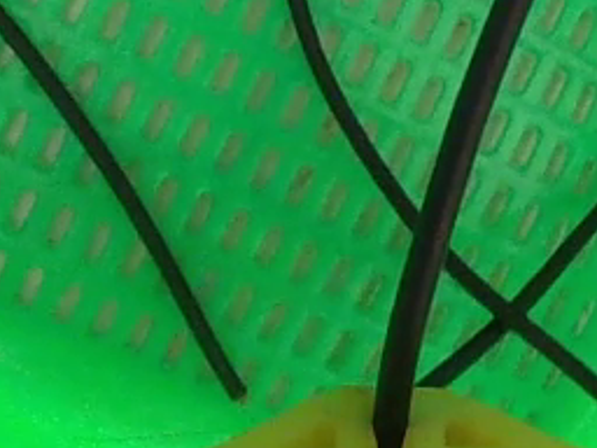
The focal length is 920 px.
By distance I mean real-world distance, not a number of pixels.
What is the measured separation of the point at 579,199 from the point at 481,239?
0.020 meters

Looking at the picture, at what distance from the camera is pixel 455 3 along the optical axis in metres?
0.155

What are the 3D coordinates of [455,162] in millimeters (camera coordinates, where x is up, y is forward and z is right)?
(5, 80, 14)

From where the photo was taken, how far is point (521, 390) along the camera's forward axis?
0.174m

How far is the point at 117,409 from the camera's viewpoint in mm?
165

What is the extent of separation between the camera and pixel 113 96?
15.4cm

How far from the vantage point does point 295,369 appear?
16.8 centimetres

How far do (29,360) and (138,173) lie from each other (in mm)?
36

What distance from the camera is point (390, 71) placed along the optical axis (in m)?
0.157

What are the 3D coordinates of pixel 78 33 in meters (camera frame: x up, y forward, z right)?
(0.031, 0.150, -0.036)

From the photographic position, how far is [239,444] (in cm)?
8.3

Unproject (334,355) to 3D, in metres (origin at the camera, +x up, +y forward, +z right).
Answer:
(-0.023, 0.168, 0.007)

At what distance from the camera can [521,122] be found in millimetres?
161

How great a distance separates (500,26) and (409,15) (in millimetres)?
78

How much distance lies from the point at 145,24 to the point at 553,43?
7.1 cm

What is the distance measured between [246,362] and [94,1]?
0.067m

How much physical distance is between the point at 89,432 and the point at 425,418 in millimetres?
93

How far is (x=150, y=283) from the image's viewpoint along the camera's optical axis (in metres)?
0.162
